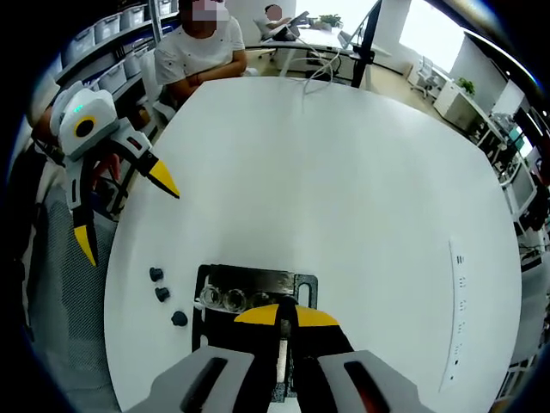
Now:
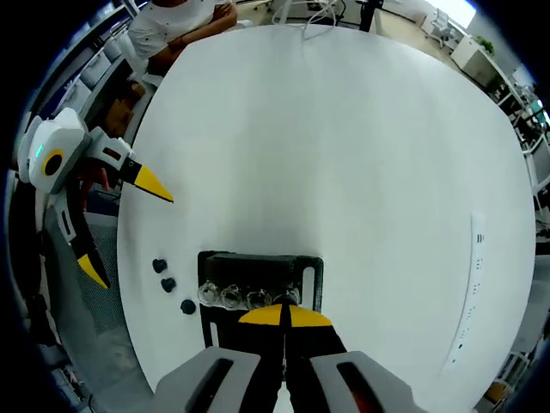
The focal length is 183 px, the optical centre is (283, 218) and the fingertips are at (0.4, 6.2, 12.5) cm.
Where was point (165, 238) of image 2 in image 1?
[165, 248]
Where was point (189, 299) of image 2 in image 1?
[181, 311]
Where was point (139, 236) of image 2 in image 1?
[138, 243]
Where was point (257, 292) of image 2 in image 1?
[260, 294]
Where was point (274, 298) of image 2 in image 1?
[278, 298]
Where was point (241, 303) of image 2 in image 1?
[244, 305]
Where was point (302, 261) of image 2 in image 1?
[299, 276]
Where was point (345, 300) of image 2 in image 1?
[338, 315]
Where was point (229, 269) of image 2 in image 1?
[232, 275]
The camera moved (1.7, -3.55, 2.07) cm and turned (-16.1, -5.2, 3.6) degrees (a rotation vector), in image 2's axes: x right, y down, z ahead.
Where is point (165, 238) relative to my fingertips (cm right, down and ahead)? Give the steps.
In image 1: (165, 248)
Lens distortion: too large to triangulate
Depth by eye ≈ 19.7 cm
Right of the camera ≈ -15.0 cm
Down from the camera ≈ 2.6 cm
From the fingertips = (right, down, depth) - fingertips = (-15.0, 2.6, 19.7) - (0.4, 6.2, 12.5) = (-15.4, -3.6, 7.2) cm
Between the fingers? no
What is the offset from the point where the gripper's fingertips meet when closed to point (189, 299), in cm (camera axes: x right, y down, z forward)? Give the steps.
In image 1: (181, 311)
Lens distortion: too large to triangulate
Depth by eye ≈ 18.5 cm
Right of the camera ≈ -11.4 cm
Down from the camera ≈ 9.9 cm
From the fingertips = (right, down, depth) - fingertips = (-11.4, 9.9, 18.5) - (0.4, 6.2, 12.5) = (-11.8, 3.7, 6.0) cm
Between the fingers? no
